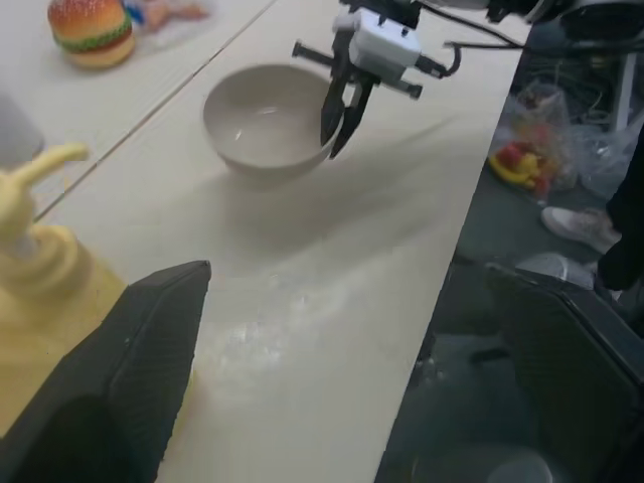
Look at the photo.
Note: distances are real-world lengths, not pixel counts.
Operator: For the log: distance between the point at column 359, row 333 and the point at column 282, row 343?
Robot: 69 mm.
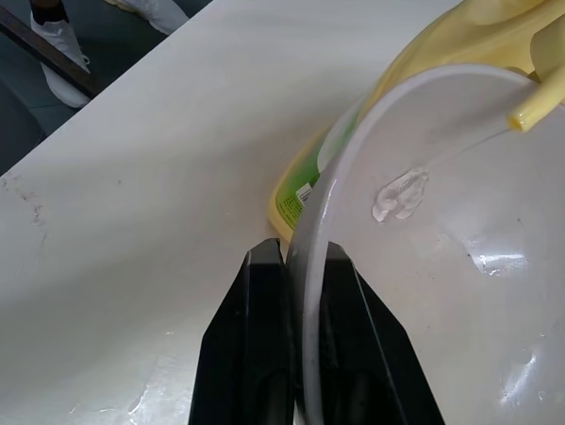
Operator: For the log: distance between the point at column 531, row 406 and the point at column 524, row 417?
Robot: 5 mm.
